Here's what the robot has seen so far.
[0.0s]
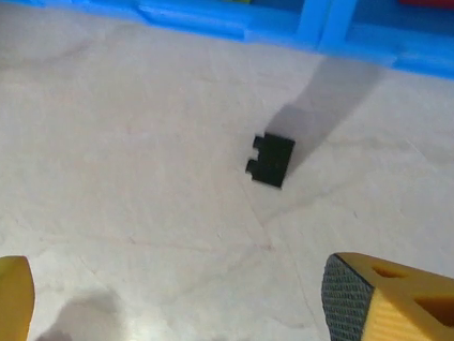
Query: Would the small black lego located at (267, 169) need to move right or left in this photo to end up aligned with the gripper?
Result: left
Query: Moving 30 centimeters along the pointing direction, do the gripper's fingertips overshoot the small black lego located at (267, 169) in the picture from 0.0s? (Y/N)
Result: Y
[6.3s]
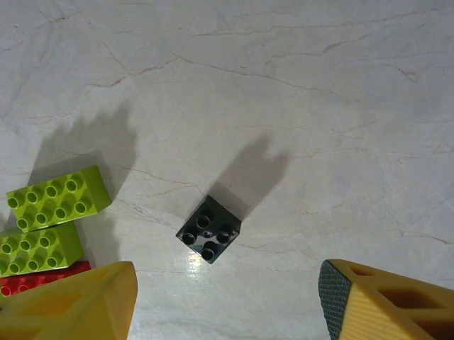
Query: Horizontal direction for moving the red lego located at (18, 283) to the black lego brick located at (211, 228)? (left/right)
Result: right
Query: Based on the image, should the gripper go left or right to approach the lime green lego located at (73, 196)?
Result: left
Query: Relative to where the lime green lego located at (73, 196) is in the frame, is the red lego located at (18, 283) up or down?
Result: down
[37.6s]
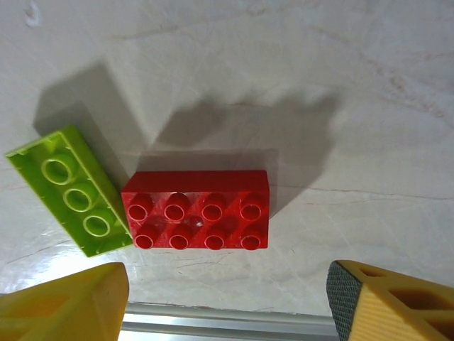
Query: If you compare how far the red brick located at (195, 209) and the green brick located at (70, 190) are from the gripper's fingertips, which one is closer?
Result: red brick
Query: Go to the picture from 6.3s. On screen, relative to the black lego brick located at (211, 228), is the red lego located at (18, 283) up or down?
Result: down
